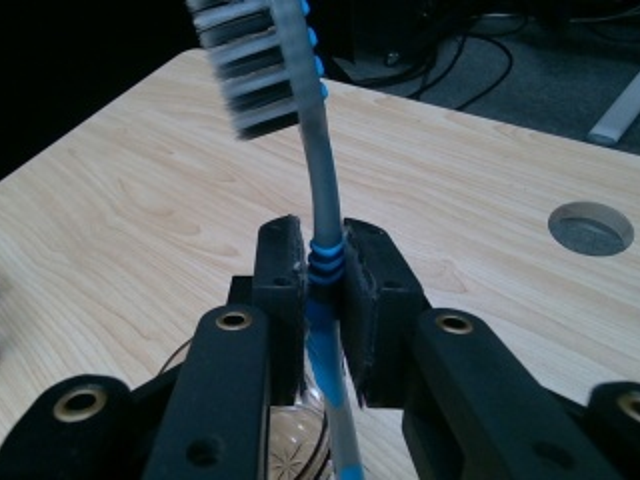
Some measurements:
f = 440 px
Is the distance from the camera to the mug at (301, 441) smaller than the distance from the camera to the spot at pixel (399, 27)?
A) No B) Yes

B

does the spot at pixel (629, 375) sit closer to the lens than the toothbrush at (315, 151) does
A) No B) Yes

A

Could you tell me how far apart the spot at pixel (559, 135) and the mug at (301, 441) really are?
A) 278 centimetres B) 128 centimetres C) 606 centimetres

B

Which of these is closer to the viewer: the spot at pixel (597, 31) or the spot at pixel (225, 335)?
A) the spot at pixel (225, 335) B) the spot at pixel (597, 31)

A

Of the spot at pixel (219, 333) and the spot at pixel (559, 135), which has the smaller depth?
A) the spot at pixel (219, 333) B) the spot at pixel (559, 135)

A

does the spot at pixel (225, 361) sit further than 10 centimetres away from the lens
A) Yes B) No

B

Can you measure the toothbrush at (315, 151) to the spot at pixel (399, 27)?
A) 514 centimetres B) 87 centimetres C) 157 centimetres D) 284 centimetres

C

